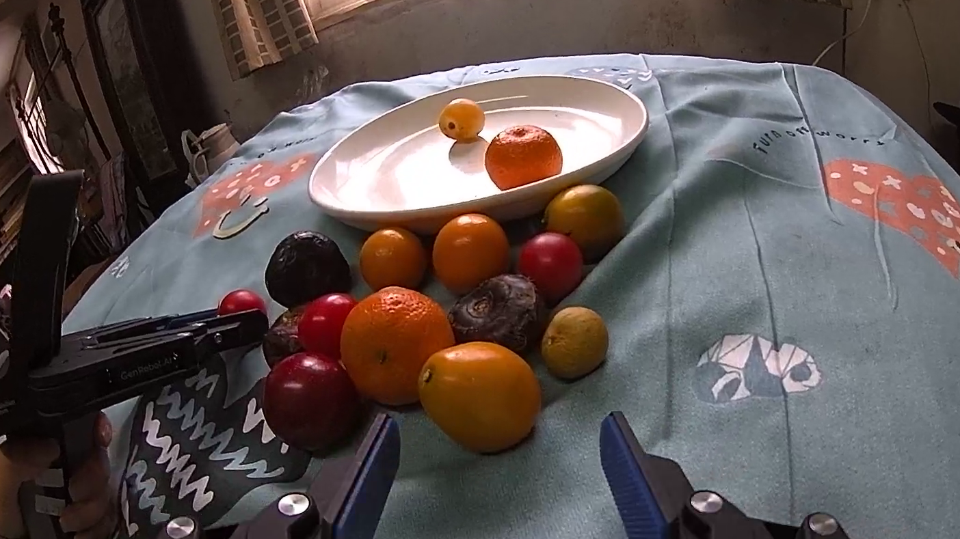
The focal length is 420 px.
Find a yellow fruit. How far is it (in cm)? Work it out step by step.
Pixel: (479, 391)
Edge pixels: (428, 359), (532, 428)
Size in pixels = √((532 - 428)² + (428 - 359)²) = 125 px
Actual size ≈ 4.2 cm
Distance from the camera = focal length · actual size / size in pixels = 420 · 4.2 / 125 = 14.1 cm
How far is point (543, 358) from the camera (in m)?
0.169
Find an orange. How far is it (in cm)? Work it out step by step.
Pixel: (392, 333)
Edge pixels: (360, 392), (422, 294)
Size in pixels = √((422 - 360)² + (392 - 294)²) = 116 px
Actual size ≈ 4.4 cm
Distance from the camera = focal length · actual size / size in pixels = 420 · 4.4 / 116 = 15.9 cm
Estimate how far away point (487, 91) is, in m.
0.379
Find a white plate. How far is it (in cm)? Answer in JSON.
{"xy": [396, 172], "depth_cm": 32.1}
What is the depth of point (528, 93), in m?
0.364
